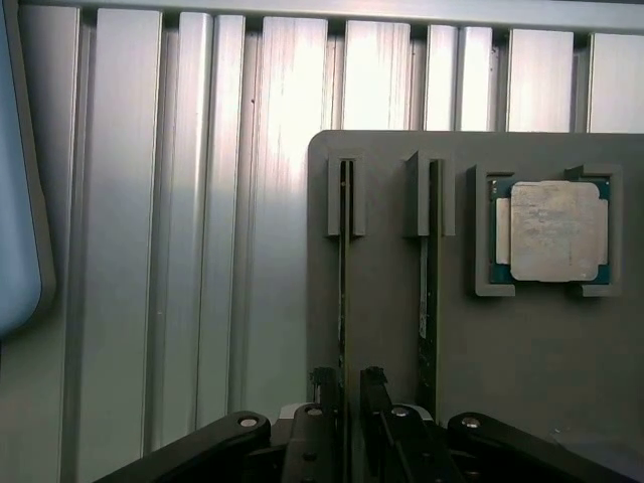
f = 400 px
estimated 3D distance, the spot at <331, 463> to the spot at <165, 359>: 13.2 cm.
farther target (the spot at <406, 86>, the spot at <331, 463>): The spot at <406, 86>.
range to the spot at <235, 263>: 18.9 cm.
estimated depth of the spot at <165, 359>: 18.8 cm.
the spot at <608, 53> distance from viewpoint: 19.1 cm.
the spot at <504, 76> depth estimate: 19.2 cm.
